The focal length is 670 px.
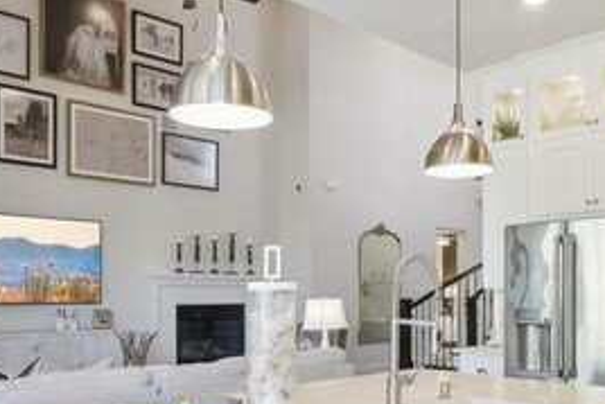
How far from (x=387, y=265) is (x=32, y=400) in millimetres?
6762

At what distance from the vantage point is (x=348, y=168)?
9363 millimetres

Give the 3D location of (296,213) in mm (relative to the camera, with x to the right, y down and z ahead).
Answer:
(-35, 186, 9043)

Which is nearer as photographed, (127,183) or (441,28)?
(441,28)

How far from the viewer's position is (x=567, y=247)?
3947 millimetres

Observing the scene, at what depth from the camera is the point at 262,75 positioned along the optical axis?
31.2 ft

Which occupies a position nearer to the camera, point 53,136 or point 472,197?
point 53,136

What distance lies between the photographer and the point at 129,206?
812 centimetres

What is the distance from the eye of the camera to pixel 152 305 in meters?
8.02

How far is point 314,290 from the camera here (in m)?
8.72

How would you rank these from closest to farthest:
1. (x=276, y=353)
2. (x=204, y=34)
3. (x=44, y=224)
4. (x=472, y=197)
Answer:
(x=276, y=353)
(x=44, y=224)
(x=204, y=34)
(x=472, y=197)

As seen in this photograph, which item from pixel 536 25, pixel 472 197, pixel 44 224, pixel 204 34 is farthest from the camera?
pixel 472 197

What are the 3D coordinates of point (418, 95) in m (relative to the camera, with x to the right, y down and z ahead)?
(1.83, -1.59, 10.50)

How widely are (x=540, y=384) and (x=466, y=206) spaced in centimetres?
821

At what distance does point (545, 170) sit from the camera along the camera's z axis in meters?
4.56

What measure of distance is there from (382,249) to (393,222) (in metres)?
0.46

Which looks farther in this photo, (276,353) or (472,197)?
(472,197)

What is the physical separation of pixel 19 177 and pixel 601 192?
5.81m

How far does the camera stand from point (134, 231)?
8122 mm

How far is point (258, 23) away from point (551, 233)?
253 inches

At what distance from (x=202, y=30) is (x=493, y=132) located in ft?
16.7

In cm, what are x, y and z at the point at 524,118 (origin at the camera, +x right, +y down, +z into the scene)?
(161, -59, 479)

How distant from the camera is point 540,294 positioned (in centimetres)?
407
